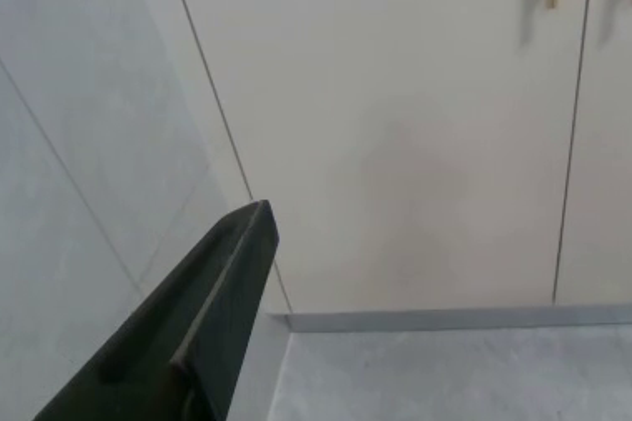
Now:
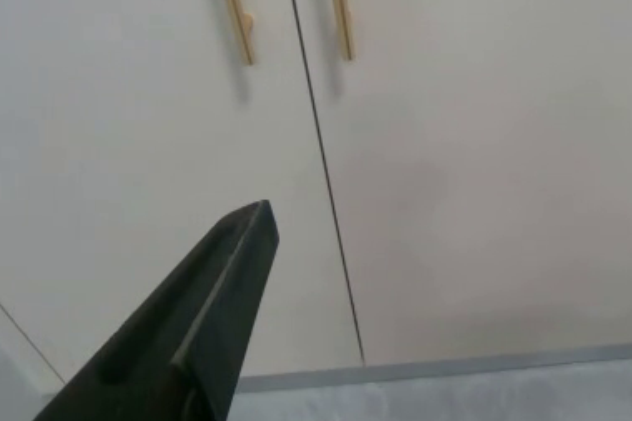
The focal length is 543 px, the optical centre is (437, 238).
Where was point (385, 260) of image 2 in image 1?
[601, 204]
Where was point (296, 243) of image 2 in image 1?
[533, 184]
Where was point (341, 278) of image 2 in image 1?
[560, 219]
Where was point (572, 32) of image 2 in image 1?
out of view
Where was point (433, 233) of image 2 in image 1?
out of view
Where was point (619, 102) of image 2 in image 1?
out of view
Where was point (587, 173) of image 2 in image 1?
out of view
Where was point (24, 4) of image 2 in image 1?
out of view
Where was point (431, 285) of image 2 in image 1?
out of view
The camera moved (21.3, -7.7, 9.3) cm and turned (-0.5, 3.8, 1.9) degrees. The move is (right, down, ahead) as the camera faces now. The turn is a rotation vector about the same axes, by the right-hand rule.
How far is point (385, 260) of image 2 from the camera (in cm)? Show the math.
Same point in image 1: (601, 204)
Lens distortion: small
With the camera's turn undone = (601, 204) rotated by (0.5, -3.8, -1.9) degrees = (561, 195)
Parallax in x = 561 - 385 = 176 px
Pixels from centre = 561 - 437 = 124 px
Depth = (focal length · move right - pixels from centre · move ahead) / parallax = (543 · 21.3 - 124 · 9.3) / 176 = (11565.9 - 1153.2) / 176 = 10412.7 / 176 = 59.2 cm
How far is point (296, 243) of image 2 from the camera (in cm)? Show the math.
Same point in image 1: (533, 184)
Lens distortion: small
With the camera's turn undone = (533, 184) rotated by (0.5, -3.8, -1.9) degrees = (494, 177)
Parallax in x = 494 - 296 = 198 px
Pixels from centre = 494 - 437 = 57 px
Depth = (focal length · move right - pixels from centre · move ahead) / parallax = (543 · 21.3 - 57 · 9.3) / 198 = (11565.9 - 530.1) / 198 = 11035.8 / 198 = 55.7 cm
